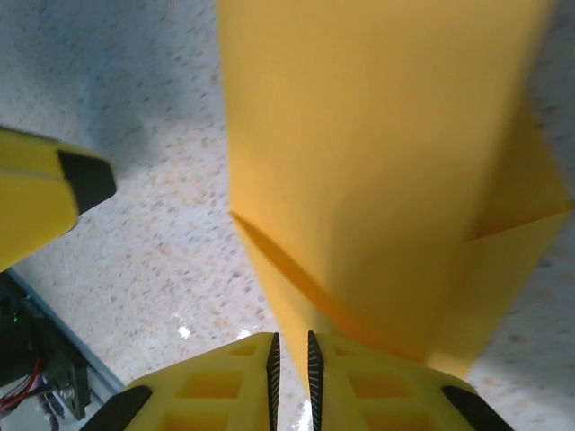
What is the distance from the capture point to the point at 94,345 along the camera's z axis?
0.897ft

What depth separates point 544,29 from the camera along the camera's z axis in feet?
0.236

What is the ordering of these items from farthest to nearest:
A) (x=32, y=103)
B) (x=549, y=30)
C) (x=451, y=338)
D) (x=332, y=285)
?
(x=32, y=103) > (x=332, y=285) > (x=451, y=338) > (x=549, y=30)

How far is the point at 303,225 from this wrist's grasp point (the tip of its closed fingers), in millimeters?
43

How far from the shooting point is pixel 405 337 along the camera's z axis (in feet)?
0.341

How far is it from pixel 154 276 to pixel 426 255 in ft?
0.488

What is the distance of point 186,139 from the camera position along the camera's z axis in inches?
5.90

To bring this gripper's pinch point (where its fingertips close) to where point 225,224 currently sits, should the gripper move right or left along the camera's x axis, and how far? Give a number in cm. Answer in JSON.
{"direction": "left", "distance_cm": 2.7}

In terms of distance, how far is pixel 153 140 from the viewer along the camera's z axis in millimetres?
165

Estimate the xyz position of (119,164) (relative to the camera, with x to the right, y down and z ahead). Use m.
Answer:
(-0.092, -0.029, 0.189)

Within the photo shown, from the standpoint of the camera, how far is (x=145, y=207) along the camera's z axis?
182 mm

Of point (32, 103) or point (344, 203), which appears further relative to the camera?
point (32, 103)

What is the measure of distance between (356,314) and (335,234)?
0.088 feet

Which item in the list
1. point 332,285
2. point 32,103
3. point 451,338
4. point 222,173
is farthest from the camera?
point 32,103

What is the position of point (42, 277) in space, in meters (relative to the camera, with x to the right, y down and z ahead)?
(-0.224, 0.053, 0.316)

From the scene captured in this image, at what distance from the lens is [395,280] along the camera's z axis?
0.102 metres

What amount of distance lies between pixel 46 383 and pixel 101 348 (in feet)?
0.488

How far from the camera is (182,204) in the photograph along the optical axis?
0.529 ft

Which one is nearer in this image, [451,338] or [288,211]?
[451,338]

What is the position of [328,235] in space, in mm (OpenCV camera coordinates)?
(13, 5, 115)

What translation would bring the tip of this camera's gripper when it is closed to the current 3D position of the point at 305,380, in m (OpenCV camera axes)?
(0.005, 0.029, 0.045)

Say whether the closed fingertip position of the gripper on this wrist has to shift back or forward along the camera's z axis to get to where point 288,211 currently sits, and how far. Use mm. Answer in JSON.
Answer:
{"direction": "forward", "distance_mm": 30}

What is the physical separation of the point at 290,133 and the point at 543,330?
3.47 inches

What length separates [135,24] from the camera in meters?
0.155

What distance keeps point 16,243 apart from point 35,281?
0.992 ft

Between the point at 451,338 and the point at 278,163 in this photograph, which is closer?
the point at 451,338

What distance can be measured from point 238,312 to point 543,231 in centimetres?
11.6
